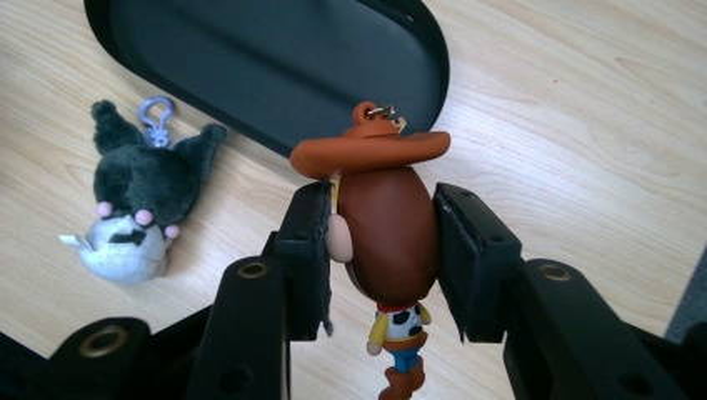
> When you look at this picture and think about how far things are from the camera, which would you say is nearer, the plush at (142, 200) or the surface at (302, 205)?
the surface at (302, 205)
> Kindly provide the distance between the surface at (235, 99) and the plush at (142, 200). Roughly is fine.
11 centimeters
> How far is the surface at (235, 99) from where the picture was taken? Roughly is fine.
29 centimeters
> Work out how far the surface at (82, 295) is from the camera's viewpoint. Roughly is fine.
29 centimeters
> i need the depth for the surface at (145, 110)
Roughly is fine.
30 centimeters
